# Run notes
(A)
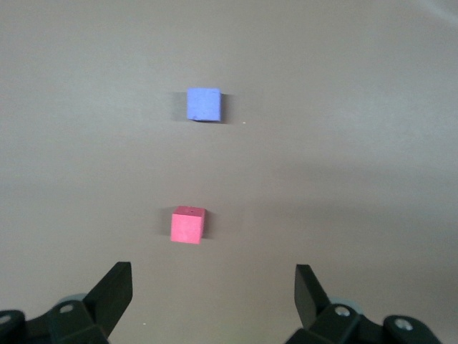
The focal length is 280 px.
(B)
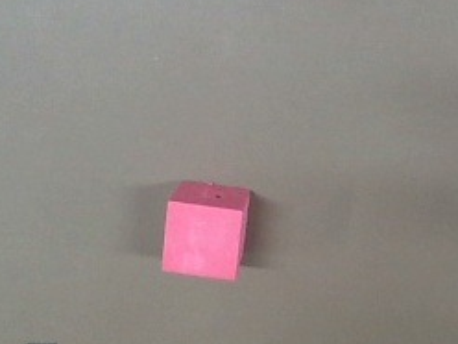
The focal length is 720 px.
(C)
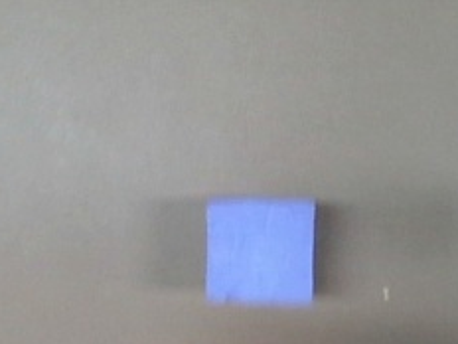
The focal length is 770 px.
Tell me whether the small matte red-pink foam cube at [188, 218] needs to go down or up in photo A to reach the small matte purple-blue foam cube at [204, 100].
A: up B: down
A

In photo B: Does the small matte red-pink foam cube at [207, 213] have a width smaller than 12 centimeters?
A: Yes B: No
A

